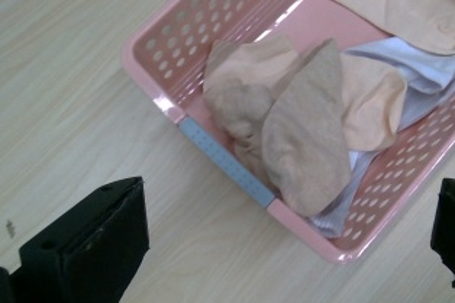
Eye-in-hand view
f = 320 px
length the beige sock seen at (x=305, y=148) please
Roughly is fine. 5 inches
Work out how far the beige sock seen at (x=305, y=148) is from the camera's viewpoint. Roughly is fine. 10 inches
